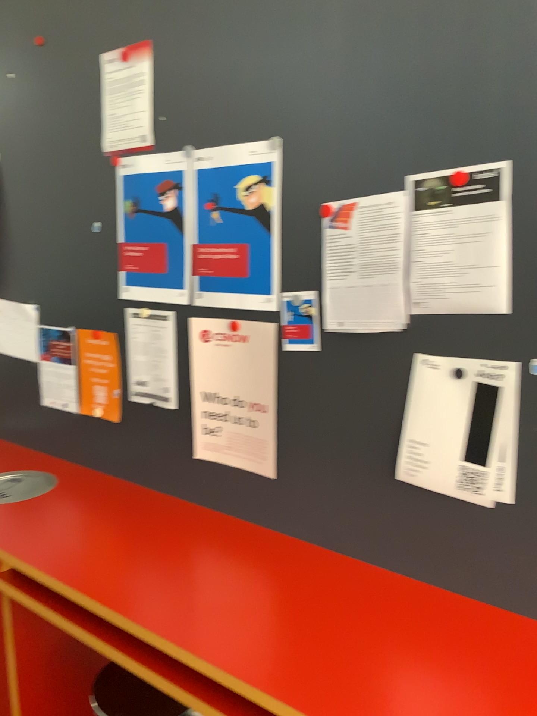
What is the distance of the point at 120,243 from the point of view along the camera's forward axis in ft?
5.94

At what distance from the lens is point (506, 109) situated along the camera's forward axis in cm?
115

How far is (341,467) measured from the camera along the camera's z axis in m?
1.47

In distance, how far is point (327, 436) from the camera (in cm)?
148

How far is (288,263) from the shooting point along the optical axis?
1482 mm

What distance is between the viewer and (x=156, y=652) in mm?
1243

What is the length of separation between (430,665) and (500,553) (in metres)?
0.29

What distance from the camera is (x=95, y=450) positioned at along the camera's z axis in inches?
79.6

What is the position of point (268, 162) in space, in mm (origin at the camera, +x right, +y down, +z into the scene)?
(3, -463, 1472)

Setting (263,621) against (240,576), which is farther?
(240,576)

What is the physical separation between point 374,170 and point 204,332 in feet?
2.11

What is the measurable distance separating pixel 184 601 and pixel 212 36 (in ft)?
4.49

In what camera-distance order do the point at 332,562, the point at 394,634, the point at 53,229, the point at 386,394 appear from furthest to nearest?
the point at 53,229
the point at 332,562
the point at 386,394
the point at 394,634

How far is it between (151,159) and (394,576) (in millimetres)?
1278

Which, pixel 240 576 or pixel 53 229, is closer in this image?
pixel 240 576

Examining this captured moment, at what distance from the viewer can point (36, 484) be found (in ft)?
6.37

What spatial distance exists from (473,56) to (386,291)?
1.61 feet

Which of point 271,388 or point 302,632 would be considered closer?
point 302,632

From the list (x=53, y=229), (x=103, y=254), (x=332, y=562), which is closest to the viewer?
(x=332, y=562)

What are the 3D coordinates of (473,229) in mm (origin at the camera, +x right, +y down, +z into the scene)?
(417, -245, 1215)

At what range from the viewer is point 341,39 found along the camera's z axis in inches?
52.2

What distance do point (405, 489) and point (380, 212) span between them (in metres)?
0.63

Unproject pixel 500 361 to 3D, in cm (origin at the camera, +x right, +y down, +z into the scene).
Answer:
(47, 2, 121)
